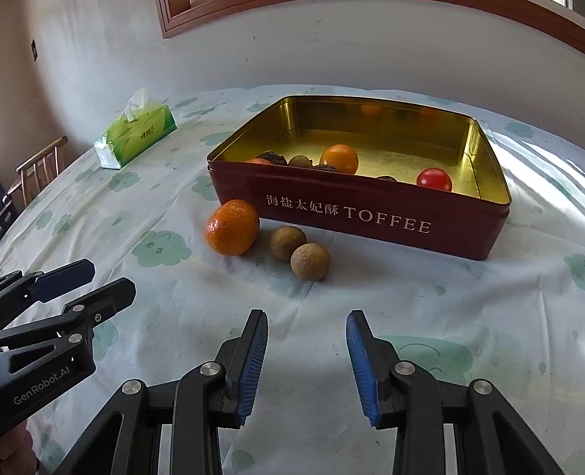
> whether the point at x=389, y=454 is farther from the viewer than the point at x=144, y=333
No.
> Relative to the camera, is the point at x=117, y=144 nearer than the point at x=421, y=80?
Yes.
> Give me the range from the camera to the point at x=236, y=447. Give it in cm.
Around 10.4 cm.
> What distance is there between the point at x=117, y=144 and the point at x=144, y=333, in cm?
Around 32.9 cm.
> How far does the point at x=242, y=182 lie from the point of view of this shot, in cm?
Around 20.3 cm.
